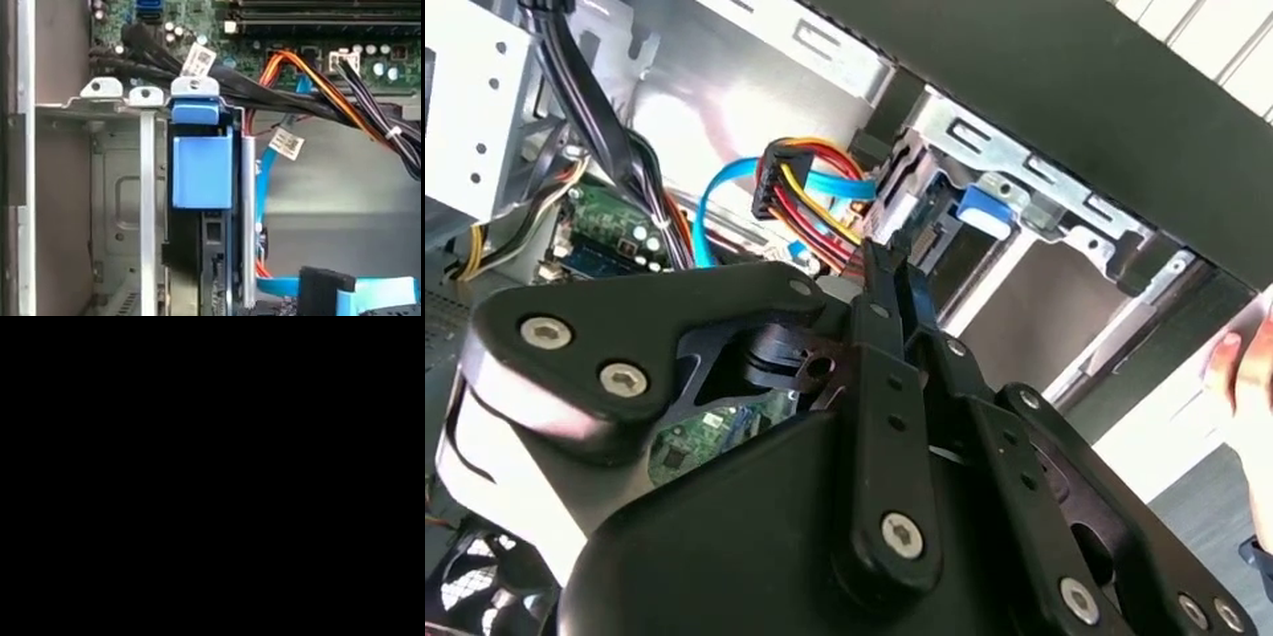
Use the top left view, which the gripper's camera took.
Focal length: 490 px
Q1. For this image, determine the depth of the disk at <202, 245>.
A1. It's roughly 18.6 centimeters from the lens.

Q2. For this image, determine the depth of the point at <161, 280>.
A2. It's roughly 18.7 centimeters from the lens.

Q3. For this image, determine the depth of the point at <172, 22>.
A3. It's roughly 31.5 centimeters from the lens.

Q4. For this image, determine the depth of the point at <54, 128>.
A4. It's roughly 26.0 centimeters from the lens.

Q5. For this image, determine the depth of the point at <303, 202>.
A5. It's roughly 33.7 centimeters from the lens.

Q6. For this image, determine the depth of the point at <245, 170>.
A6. It's roughly 19.0 centimeters from the lens.

